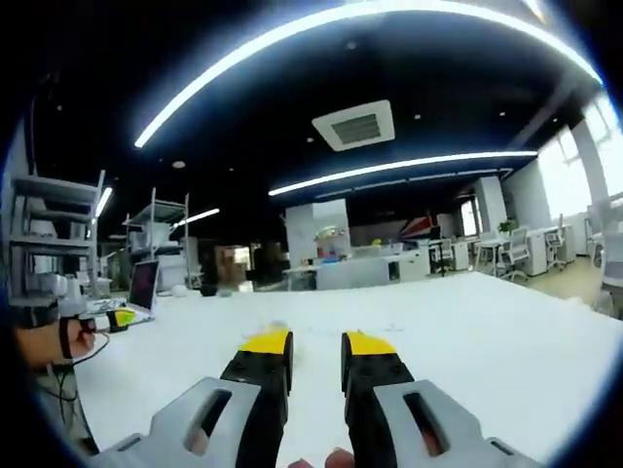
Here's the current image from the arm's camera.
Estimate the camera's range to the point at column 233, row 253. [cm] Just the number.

495.7

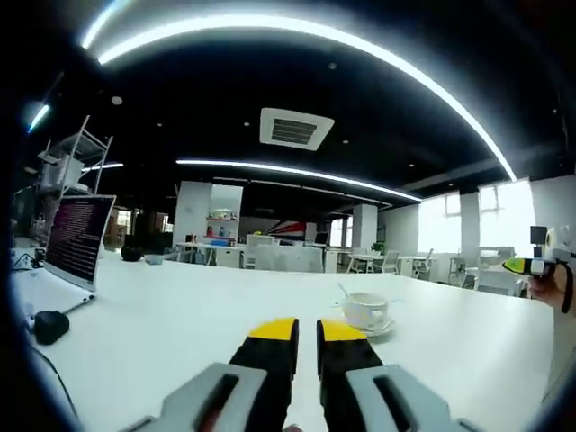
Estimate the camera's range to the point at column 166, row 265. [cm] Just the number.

77.8

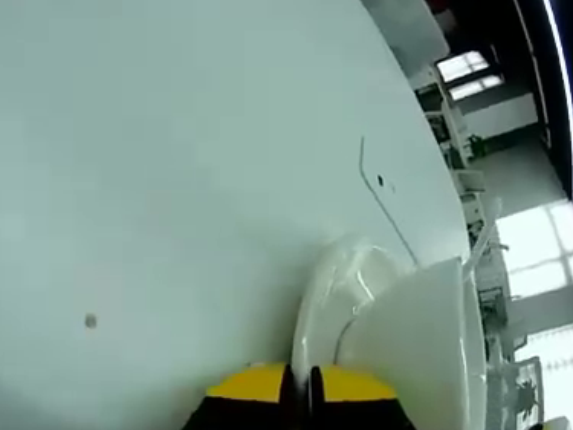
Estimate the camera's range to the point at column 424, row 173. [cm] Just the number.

49.2

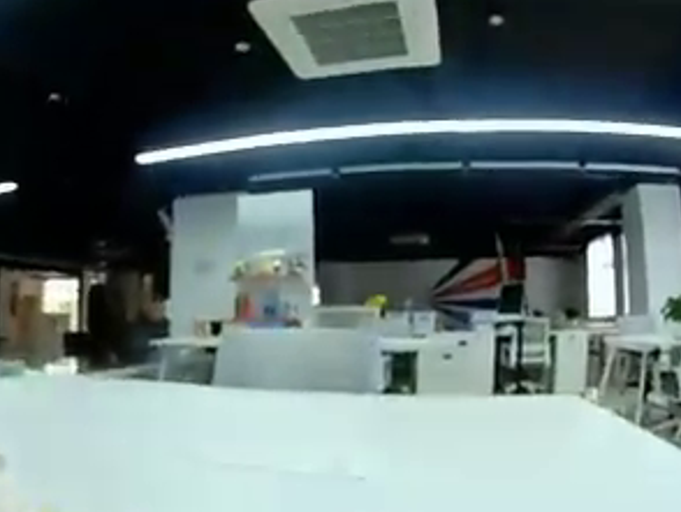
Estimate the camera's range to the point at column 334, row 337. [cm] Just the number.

128.0

